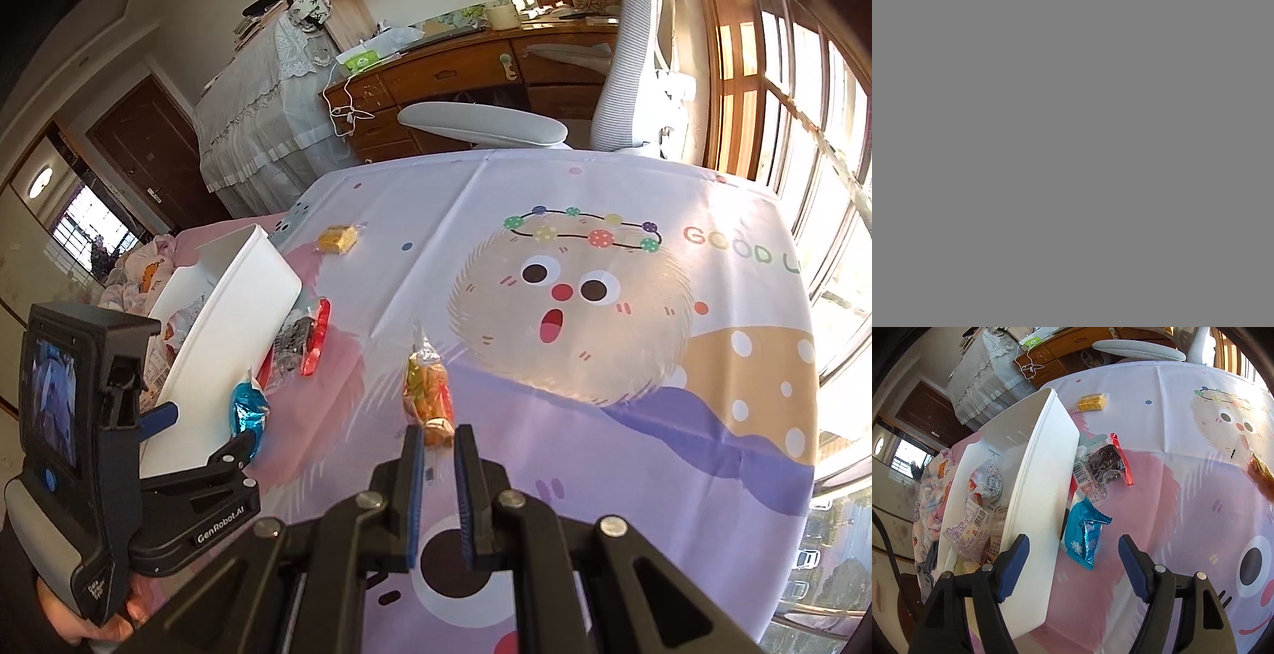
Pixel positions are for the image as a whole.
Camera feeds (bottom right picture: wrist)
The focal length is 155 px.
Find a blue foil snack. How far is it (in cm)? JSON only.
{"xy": [1084, 532], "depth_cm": 14.3}
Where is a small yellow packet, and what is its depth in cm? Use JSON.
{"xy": [1092, 402], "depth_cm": 21.6}
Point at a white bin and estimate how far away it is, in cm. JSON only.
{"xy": [1043, 488], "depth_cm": 14.6}
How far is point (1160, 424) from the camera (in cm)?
16.4
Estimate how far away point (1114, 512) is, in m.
0.16
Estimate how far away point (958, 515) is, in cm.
25.9
